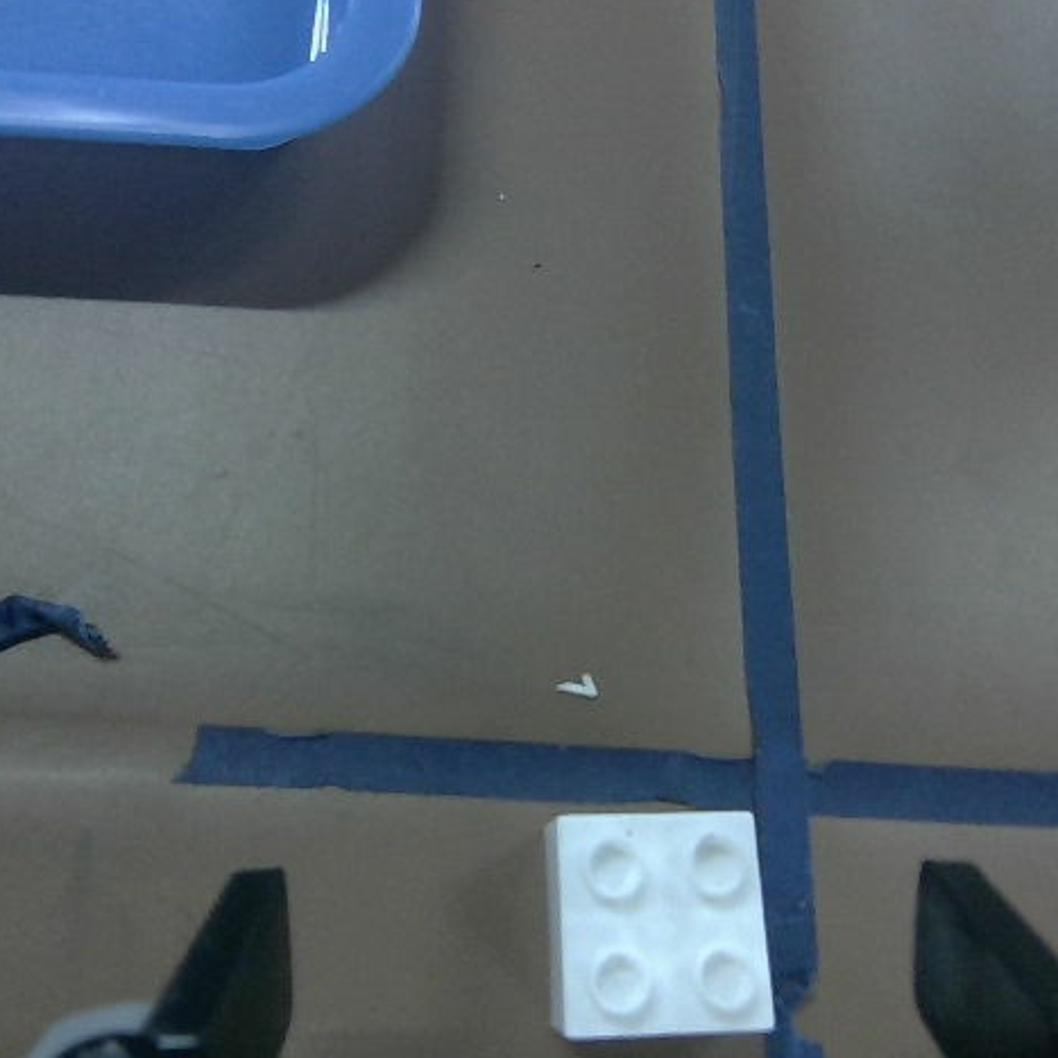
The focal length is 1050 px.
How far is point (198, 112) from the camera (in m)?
0.191
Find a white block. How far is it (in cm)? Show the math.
Location: (658, 923)
Opposite edges: (551, 929), (762, 919)
Span in pixels = sqrt((762 - 551)**2 + (929 - 919)**2) = 211 px
Actual span ~ 3.2 cm
Distance = focal length * actual span / span in pixels = 1050 * 3.2 / 211 = 15.9 cm
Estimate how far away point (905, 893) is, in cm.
18.7
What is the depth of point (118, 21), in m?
0.237
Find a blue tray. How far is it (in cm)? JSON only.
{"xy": [229, 60], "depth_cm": 23.6}
